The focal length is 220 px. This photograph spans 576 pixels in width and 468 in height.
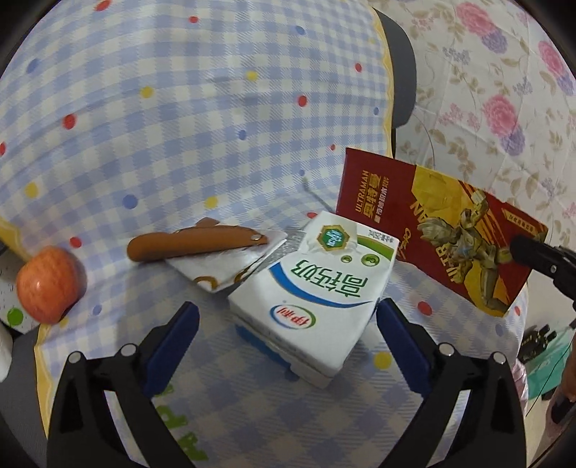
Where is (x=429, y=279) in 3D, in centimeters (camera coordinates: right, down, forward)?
(13.9, 3.6, 18.4)

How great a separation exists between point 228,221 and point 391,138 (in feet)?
1.202

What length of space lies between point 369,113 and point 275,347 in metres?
0.361

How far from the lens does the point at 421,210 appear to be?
172 mm

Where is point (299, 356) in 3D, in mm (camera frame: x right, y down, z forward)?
(6, 53, 93)

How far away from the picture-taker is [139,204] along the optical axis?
0.580 feet

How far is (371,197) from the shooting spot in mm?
204

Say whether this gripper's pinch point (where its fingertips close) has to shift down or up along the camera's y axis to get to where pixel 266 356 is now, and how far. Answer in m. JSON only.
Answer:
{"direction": "down", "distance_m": 0.034}

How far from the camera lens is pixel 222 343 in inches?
5.04

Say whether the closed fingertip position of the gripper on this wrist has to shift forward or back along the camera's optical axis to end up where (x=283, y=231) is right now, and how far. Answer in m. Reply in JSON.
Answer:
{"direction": "forward", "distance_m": 0.090}

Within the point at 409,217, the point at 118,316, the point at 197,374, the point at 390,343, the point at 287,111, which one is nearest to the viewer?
the point at 390,343

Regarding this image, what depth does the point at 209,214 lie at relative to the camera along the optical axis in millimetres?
239

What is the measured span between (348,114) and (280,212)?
18.9 centimetres

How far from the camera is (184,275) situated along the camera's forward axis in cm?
16.9

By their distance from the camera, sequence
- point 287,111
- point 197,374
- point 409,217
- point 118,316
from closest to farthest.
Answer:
1. point 197,374
2. point 118,316
3. point 409,217
4. point 287,111

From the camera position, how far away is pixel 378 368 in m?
0.120

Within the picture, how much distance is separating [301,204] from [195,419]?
0.235 metres

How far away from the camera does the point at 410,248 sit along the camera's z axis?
0.630 feet

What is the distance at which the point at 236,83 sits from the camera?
17.6 cm

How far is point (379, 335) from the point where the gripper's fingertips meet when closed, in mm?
71

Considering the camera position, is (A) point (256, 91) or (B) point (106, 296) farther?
(A) point (256, 91)

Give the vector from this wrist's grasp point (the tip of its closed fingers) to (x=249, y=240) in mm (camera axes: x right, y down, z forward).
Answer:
(-31, -37, 50)

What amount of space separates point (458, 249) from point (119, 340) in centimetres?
29.3

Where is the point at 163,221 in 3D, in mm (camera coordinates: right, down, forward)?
(-128, -23, 204)

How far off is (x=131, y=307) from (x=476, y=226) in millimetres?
296

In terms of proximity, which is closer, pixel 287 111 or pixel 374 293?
pixel 374 293

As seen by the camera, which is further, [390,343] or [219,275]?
[219,275]
